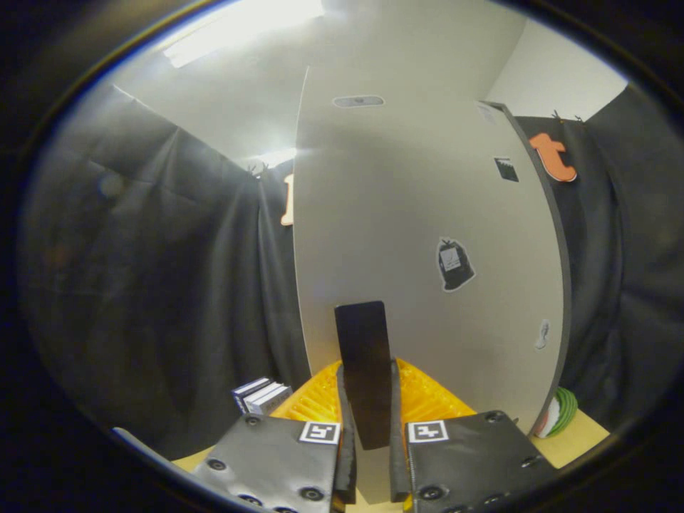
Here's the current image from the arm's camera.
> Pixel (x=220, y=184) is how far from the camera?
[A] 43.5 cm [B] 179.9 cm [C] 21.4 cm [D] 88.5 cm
D
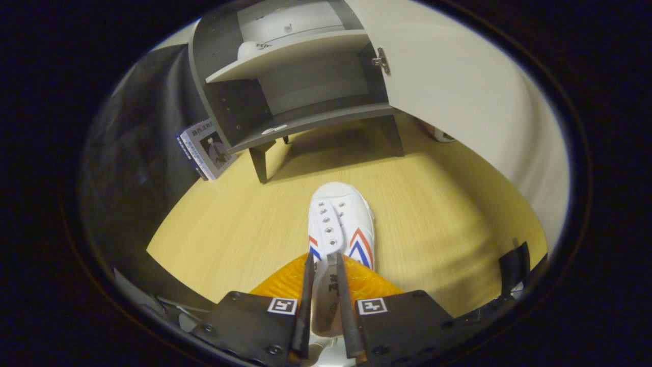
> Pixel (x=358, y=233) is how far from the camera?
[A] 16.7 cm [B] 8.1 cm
A
